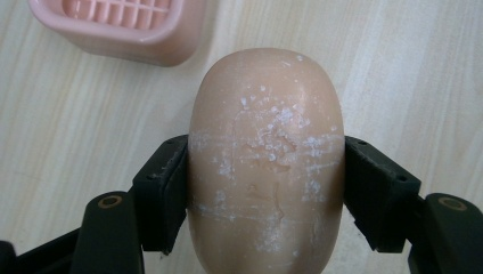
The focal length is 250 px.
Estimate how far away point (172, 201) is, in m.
0.07
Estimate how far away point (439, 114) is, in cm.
15.1
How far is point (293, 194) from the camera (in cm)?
7.3
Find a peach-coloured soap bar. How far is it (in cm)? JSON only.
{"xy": [265, 146], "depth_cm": 7.3}
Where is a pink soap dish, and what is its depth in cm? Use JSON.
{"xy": [145, 31], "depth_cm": 12.7}
